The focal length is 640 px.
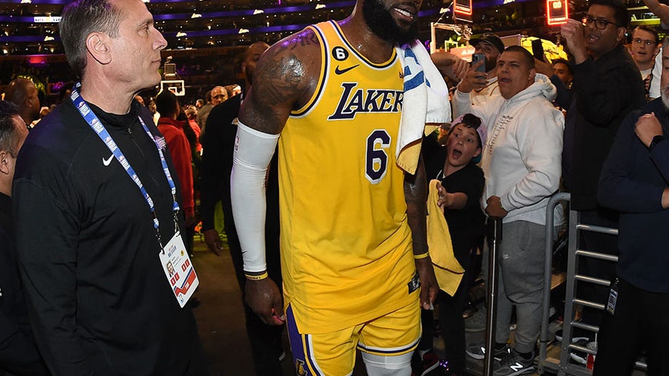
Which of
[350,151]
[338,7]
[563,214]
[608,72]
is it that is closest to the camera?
[350,151]

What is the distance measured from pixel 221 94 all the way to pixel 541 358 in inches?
263

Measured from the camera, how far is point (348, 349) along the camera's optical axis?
2.72 m

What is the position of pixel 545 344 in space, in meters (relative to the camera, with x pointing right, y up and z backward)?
(1.36, -1.01, -4.07)

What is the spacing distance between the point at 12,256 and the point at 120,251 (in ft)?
2.10

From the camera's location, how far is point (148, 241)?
202 centimetres

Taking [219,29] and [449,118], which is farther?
[219,29]

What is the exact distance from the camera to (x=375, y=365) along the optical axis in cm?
282

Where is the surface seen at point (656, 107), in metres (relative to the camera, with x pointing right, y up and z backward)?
(1.60, 0.40, -3.09)

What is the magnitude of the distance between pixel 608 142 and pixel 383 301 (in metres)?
2.05

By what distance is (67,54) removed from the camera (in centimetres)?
202

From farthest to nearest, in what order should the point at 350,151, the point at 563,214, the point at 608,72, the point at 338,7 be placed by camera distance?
the point at 338,7 → the point at 563,214 → the point at 608,72 → the point at 350,151

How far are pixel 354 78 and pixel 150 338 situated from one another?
1.23 m

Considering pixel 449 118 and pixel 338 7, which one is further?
pixel 338 7

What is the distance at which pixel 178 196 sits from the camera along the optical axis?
2.23m

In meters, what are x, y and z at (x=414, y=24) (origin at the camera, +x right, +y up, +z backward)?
(0.33, 0.68, -2.62)

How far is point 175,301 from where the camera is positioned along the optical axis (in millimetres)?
2136

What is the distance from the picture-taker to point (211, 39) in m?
40.5

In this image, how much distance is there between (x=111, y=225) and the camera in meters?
1.92

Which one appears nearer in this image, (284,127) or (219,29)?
(284,127)

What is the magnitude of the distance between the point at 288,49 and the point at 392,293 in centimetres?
113

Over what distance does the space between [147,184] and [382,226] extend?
3.52 feet

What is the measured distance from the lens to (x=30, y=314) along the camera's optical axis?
1838 mm
